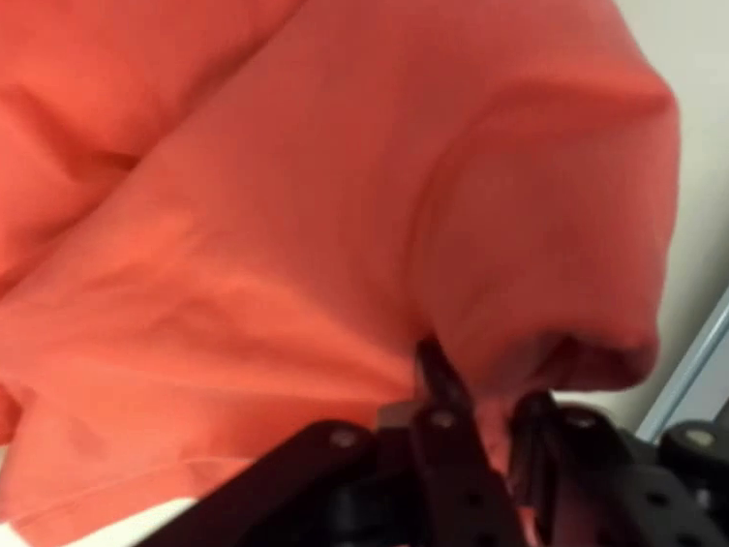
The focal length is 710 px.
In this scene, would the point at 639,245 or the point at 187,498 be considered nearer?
the point at 639,245

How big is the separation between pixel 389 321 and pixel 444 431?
70 millimetres

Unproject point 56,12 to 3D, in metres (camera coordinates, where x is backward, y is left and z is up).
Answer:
(-0.206, 0.089, 0.076)

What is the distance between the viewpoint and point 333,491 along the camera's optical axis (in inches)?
4.37

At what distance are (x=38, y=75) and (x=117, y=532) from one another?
216 mm

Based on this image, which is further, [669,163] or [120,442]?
[120,442]

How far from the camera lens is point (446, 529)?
3.57 inches

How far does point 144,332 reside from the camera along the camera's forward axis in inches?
8.85

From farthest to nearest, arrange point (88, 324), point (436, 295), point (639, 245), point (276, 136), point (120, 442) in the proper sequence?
point (120, 442), point (88, 324), point (276, 136), point (436, 295), point (639, 245)

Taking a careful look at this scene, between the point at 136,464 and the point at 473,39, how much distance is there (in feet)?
0.66

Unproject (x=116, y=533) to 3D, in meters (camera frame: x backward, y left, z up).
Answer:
(-0.327, 0.117, -0.124)

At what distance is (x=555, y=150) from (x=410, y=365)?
0.223ft

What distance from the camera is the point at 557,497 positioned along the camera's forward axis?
0.12 m

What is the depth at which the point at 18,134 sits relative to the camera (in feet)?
0.71

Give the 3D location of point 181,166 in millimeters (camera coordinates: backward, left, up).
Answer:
(-205, 53, 31)

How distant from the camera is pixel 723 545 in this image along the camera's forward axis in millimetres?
89

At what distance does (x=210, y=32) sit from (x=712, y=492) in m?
0.17

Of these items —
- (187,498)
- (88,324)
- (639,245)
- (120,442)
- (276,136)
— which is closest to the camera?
(639,245)

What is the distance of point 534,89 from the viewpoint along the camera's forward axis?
0.17m

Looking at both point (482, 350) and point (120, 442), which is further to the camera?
point (120, 442)

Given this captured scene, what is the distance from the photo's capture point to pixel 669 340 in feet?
1.04

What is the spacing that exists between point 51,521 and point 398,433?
0.732ft

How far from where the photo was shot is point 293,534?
0.10 meters
